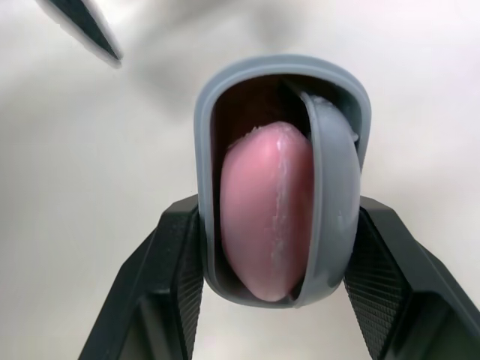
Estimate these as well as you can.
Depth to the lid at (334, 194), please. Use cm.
About 5.9 cm.
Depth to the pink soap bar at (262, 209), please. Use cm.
About 6.0 cm.
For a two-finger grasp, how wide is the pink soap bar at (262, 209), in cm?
Probably around 2.0 cm.
